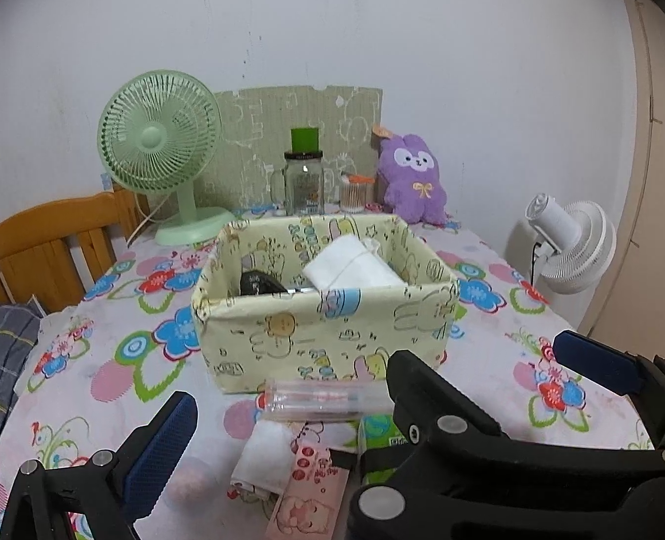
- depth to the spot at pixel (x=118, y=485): 5.0 cm
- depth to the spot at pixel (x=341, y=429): 21.1 cm
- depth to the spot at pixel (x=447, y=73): 59.2 cm
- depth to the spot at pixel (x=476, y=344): 29.5 cm
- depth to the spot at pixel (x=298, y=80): 57.5 cm
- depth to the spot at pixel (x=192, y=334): 30.5 cm
